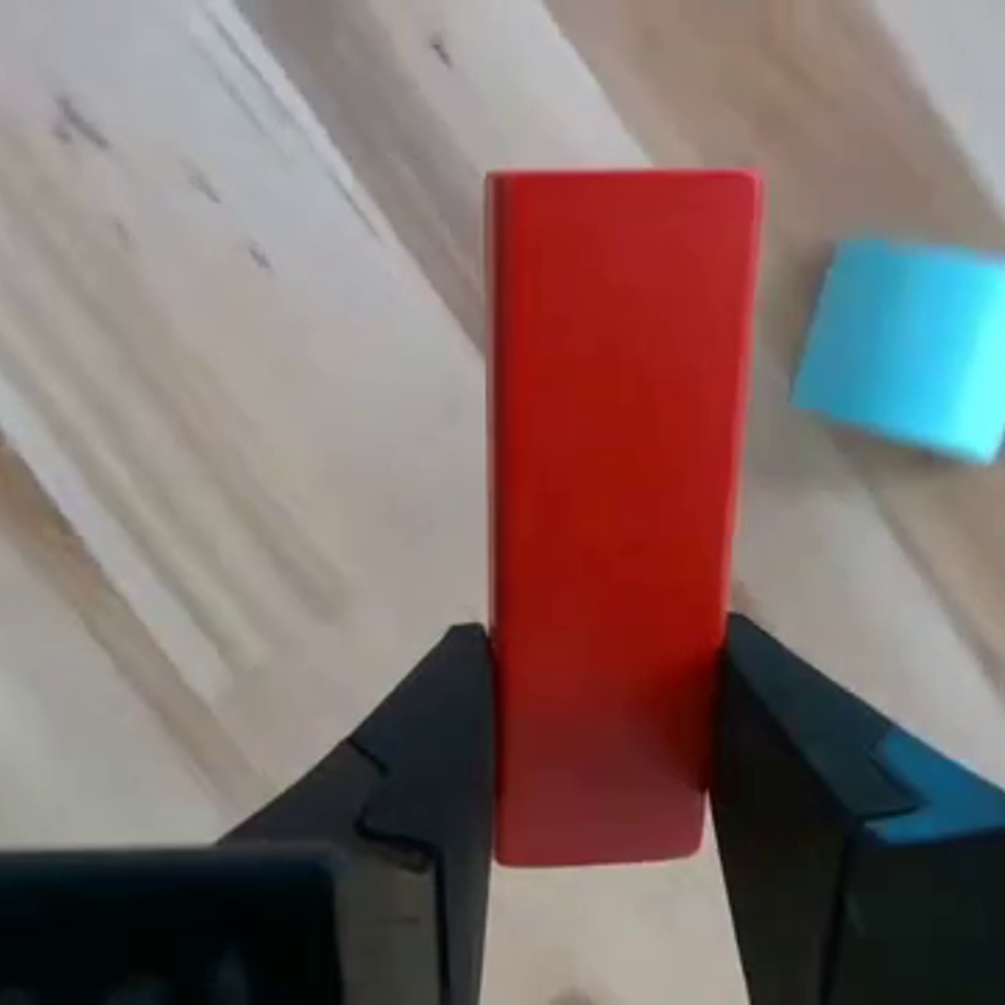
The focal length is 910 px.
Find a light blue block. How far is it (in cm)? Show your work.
Pixel: (928, 341)
Opposite edges: (889, 438), (952, 247)
Size in pixels = sqrt((952 - 889)^2 + (438 - 247)^2) = 201 px
Physical size: about 3.2 cm
Distance = focal length * physical size / size in pixels = 910 * 3.2 / 201 = 14.5 cm
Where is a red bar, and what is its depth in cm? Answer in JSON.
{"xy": [618, 503], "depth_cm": 8.5}
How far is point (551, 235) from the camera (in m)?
0.078
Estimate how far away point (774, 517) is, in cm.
16.6
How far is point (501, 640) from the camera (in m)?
0.089
